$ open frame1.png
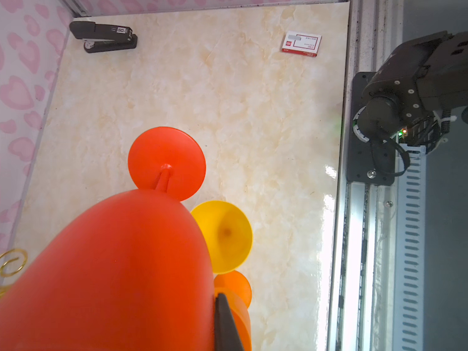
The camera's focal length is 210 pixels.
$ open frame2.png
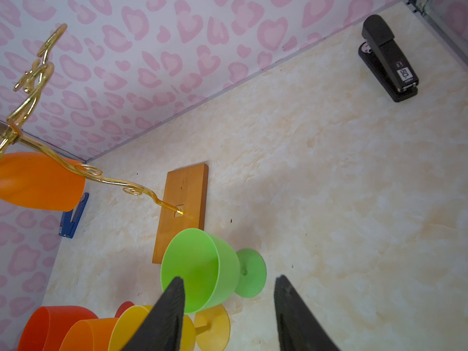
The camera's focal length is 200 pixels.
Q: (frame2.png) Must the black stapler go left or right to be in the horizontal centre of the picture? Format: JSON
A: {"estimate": "left"}
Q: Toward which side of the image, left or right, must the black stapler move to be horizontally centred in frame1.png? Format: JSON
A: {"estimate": "right"}
